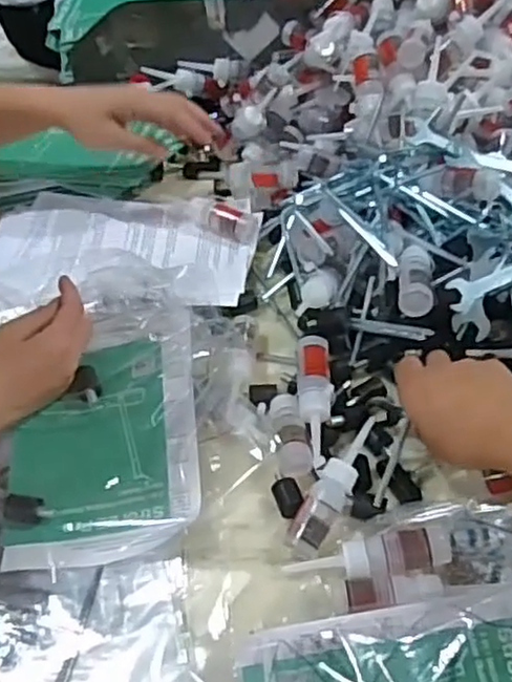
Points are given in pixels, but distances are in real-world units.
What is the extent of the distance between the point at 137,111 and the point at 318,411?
0.335 meters

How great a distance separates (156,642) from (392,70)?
0.572m

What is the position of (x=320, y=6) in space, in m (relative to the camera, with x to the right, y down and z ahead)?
(0.070, -0.366, 0.811)

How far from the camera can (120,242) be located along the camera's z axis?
0.733 m

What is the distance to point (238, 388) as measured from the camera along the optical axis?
1.876 ft

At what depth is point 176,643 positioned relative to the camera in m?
0.461

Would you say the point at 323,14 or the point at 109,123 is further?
the point at 323,14

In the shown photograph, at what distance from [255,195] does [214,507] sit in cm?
36.0

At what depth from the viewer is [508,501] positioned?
508 mm

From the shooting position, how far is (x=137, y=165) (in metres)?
0.783

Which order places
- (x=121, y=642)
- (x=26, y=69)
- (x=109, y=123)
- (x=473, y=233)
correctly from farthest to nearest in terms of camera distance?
(x=26, y=69)
(x=109, y=123)
(x=473, y=233)
(x=121, y=642)

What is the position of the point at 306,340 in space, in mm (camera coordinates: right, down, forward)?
(41, 0, 591)

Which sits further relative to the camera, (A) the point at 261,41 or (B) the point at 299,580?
(A) the point at 261,41

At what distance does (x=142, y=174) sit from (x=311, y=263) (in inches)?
10.58

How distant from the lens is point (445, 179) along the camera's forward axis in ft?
2.047

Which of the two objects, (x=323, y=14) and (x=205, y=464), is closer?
(x=205, y=464)

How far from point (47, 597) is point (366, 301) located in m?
0.347

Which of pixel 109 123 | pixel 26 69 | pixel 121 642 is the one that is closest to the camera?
pixel 121 642

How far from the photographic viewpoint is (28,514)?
0.521m

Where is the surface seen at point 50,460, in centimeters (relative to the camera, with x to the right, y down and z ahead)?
(-15.7, 9.1, 55.2)

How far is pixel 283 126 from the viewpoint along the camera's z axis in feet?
2.642

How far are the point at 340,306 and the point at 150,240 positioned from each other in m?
0.215

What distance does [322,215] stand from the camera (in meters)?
0.635
